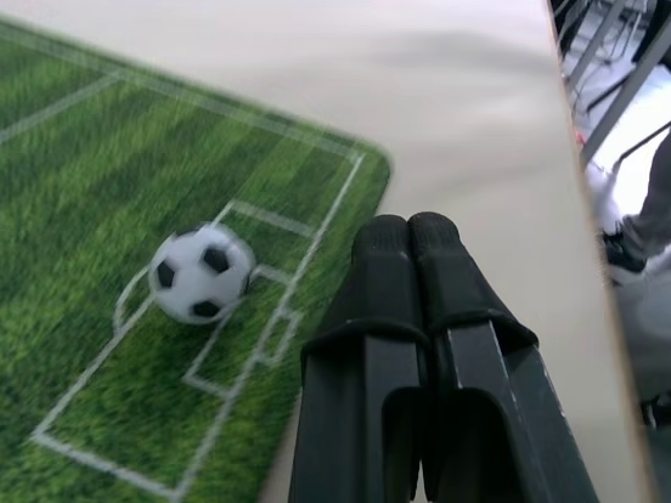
<question>Determine whether the ball at (202, 272) is narrower than 4 cm. (yes/no)</question>
<answer>Yes</answer>
<question>What's the range from the camera to the ball at (202, 272)? Give it in centimetres. No need to be exact.</question>
<answer>I'd estimate 12 cm.</answer>
